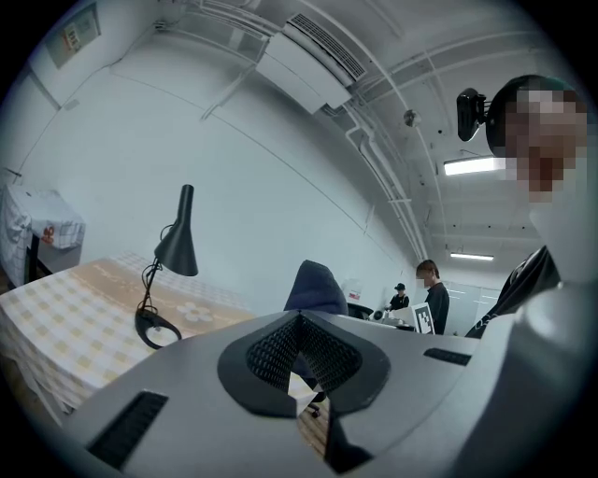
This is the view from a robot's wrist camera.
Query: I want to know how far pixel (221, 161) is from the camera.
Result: The depth is 3.6 ft.
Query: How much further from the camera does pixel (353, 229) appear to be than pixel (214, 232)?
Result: Approximately 3.4 ft.
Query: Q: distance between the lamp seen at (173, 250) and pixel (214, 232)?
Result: Best guess: 2.8 ft.
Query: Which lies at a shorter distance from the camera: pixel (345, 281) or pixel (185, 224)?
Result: Pixel (185, 224), it seems.
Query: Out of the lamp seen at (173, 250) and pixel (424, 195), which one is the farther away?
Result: Farther: pixel (424, 195)
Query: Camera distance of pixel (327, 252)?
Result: Looks like 6.0 ft.
